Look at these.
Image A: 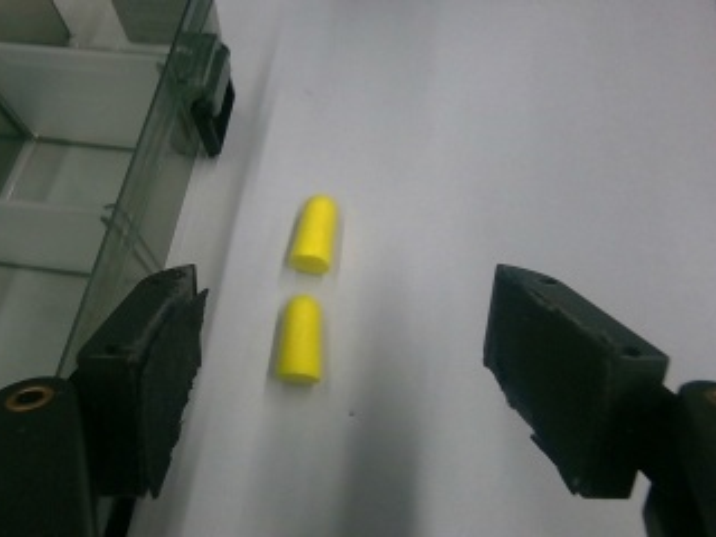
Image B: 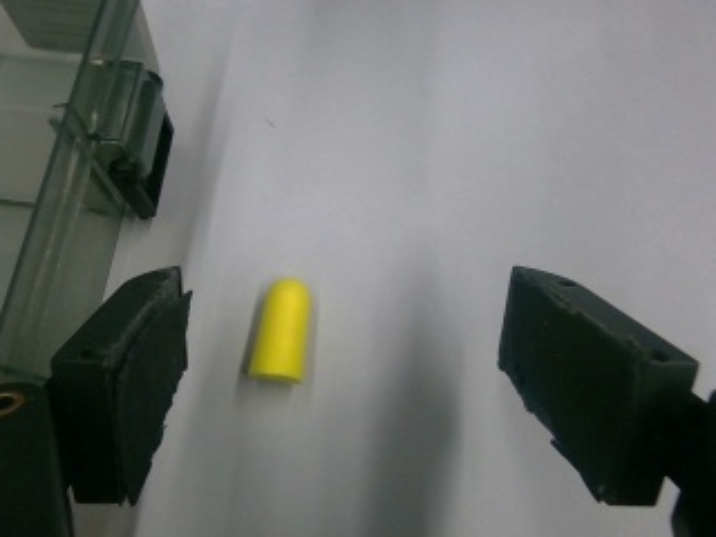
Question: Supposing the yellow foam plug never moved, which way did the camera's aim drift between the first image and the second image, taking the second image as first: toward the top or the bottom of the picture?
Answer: the bottom

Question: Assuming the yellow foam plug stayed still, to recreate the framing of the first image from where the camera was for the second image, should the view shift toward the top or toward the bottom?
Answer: toward the bottom

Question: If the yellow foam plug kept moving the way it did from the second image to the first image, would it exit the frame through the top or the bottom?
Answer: the top

